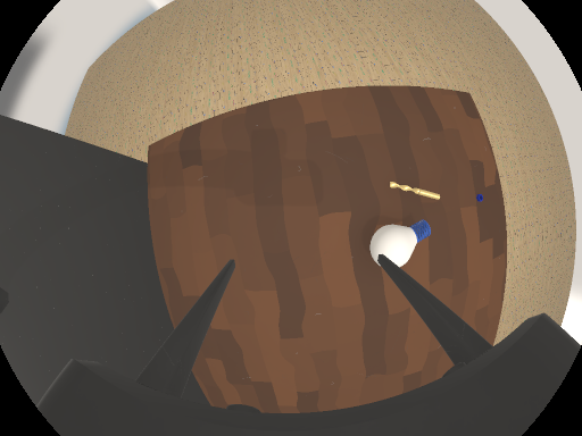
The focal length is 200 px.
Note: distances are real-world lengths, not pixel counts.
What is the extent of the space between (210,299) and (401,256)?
0.713 ft

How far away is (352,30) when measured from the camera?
116.0 centimetres

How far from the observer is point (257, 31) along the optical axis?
1269 millimetres

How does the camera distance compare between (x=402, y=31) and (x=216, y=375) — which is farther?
(x=402, y=31)

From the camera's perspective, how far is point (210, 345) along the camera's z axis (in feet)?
0.98

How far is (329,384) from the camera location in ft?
0.89

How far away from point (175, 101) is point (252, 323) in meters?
1.88

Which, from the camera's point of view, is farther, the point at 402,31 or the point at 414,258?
the point at 402,31

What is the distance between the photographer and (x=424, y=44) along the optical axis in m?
1.07

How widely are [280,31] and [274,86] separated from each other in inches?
29.85

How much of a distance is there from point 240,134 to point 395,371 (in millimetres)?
511

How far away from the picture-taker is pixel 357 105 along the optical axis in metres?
0.27

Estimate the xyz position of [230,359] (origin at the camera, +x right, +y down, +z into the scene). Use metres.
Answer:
(-0.115, 0.267, 0.293)

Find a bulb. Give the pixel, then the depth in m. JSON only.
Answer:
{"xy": [398, 241], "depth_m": 0.210}

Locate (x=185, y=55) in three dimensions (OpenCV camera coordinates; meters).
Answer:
(-1.106, -1.716, 1.363)

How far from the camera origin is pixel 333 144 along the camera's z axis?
0.28 m

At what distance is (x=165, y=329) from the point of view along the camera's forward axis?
1.210 feet

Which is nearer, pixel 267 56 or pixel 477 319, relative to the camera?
pixel 477 319
